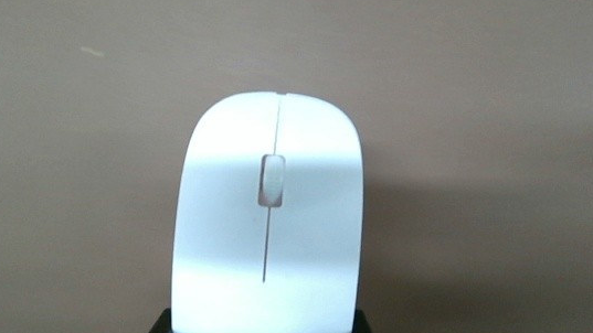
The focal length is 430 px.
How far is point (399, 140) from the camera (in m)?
0.24
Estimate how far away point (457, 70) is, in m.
0.23
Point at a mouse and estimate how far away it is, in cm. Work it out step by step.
Pixel: (267, 238)
Edges: (173, 247), (359, 262)
Span in the image = √((359 − 173)² + (262 − 247)²) = 187 px
Real span ≈ 5.7 cm
Distance = focal length × real span / span in the image = 430 × 5.7 / 187 = 13.1 cm
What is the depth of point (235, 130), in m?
0.14
